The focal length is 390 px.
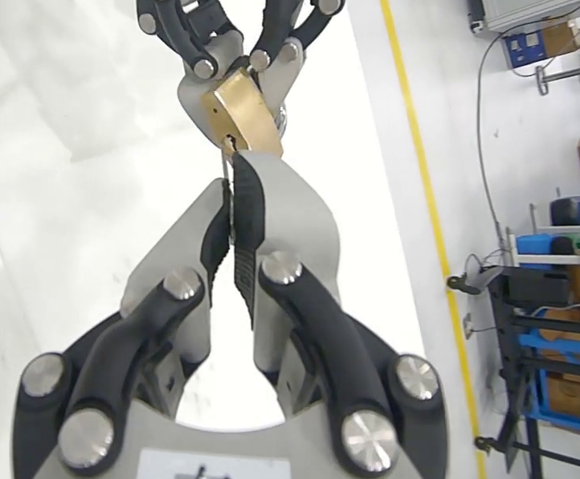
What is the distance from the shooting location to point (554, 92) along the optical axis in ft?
16.142

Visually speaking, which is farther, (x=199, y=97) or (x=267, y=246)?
(x=199, y=97)

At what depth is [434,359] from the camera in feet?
7.720

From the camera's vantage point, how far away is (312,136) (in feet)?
1.319

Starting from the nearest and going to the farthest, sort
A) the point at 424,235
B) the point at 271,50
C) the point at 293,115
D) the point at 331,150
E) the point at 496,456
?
the point at 271,50 < the point at 293,115 < the point at 331,150 < the point at 424,235 < the point at 496,456

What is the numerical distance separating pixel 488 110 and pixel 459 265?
4.619 feet

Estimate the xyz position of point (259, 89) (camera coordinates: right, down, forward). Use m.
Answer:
(-0.011, -0.064, 0.157)

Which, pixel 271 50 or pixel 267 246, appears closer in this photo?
pixel 267 246

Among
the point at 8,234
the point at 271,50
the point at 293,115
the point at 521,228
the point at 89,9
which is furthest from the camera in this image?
the point at 521,228

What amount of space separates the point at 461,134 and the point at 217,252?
3.031 m

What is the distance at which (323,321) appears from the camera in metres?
0.080

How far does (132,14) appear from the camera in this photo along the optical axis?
256 millimetres

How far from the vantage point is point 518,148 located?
12.125 feet

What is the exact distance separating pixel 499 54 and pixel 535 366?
8.391ft

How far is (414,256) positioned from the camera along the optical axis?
2.266m

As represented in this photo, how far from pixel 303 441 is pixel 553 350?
136.02 inches

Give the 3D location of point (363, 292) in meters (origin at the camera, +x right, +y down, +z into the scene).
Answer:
(0.084, 0.056, 0.466)

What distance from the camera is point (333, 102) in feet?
1.391

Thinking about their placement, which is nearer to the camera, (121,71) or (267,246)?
(267,246)

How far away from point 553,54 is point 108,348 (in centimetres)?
474.8

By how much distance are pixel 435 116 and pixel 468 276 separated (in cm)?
106.0

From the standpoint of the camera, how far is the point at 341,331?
0.080m

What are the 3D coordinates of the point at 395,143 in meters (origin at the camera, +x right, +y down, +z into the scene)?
(0.587, -0.529, 2.155)
